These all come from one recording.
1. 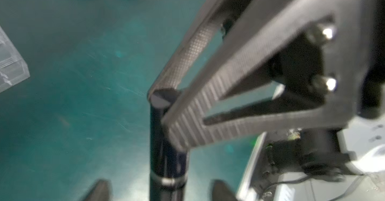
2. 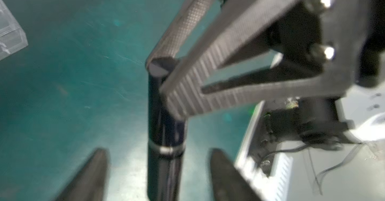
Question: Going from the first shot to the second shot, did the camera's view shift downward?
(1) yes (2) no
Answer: 1

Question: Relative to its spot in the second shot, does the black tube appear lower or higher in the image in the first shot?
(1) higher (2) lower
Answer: 2

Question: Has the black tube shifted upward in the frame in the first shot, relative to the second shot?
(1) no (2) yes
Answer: 1

